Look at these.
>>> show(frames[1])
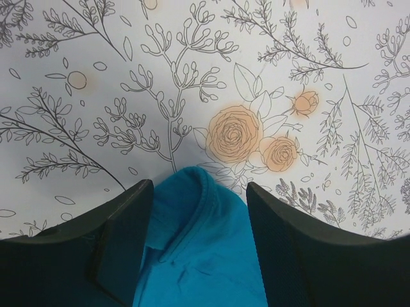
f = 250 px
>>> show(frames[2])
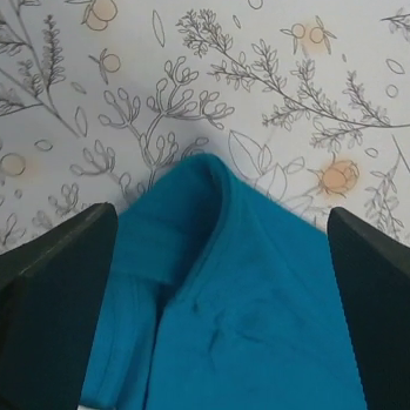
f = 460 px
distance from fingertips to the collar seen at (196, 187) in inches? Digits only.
1.8
